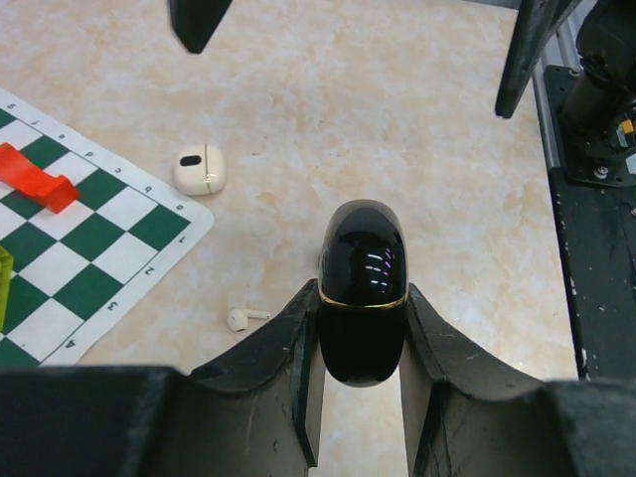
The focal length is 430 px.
how far is it the white earbud at (242, 319) to the red block at (29, 176)
Options: 115 mm | 232 mm
Answer:
232 mm
Depth order question: does point (140, 49) come after the charging case at (362, 283) going away from the camera?
Options: Yes | No
Answer:
Yes
Report the depth value at the white case at (201, 170).
Options: 698 mm | 1239 mm | 221 mm | 393 mm
Answer:
393 mm
How far from the camera would you say the white earbud at (242, 319) is?
Options: 329 mm | 921 mm | 196 mm | 550 mm
Answer:
329 mm
Which lies at a shorter distance from the camera: point (541, 167) or the black rail at (627, 279)?
Options: the black rail at (627, 279) | point (541, 167)
Answer:
the black rail at (627, 279)
